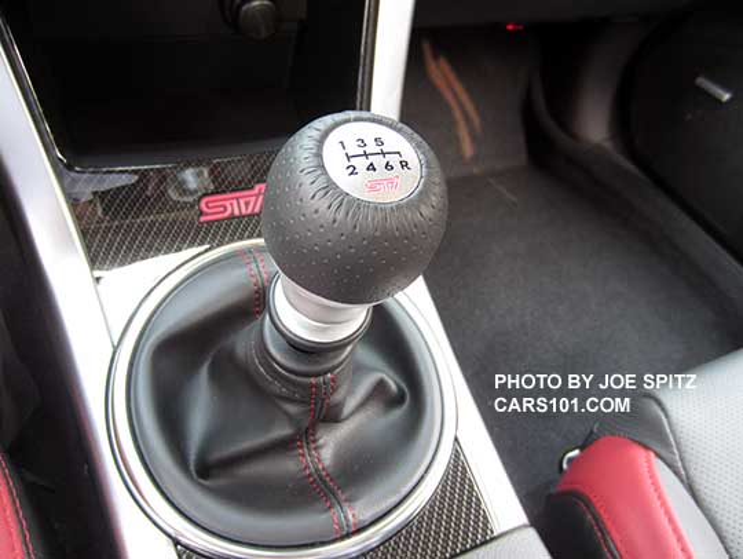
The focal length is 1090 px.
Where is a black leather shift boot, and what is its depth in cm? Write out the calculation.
Position in the image: (271, 433)
Endpoints: (131, 361), (425, 468)
Apparent size = sqrt((425 - 131)**2 + (468 - 361)**2) = 313 px
Physical size ~ 12.1 cm
Depth = focal length * physical size / apparent size = 1090 * 12.1 / 313 = 42.1 cm
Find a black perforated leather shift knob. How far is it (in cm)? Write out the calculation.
Position in the image: (354, 207)
Endpoints: (329, 299), (380, 116)
Apparent size = sqrt((380 - 329)**2 + (299 - 116)**2) = 190 px
Physical size ~ 5.6 cm
Depth = focal length * physical size / apparent size = 1090 * 5.6 / 190 = 32.1 cm
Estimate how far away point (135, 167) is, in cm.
47.9
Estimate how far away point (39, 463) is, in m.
0.596
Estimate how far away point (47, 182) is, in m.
0.453
